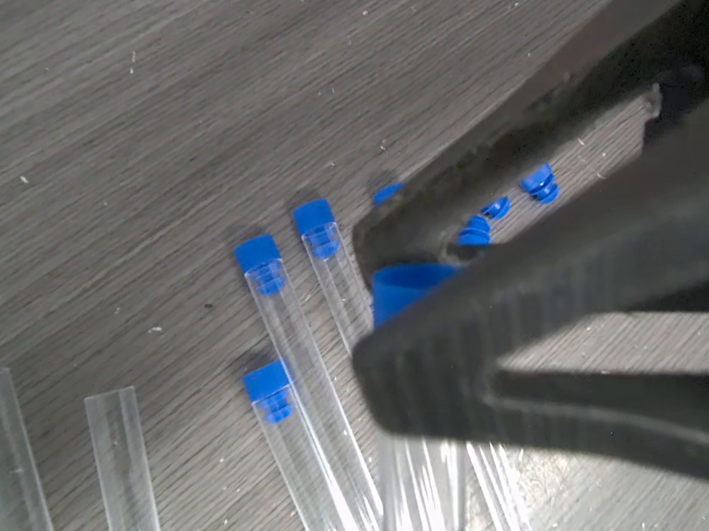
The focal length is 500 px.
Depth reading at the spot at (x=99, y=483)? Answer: 18.8 cm
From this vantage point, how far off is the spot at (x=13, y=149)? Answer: 20.4 cm
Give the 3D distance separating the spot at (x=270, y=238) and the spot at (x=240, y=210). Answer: 2.0 cm
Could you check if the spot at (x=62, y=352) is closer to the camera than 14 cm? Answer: Nope
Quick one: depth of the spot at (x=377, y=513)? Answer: 19.7 cm
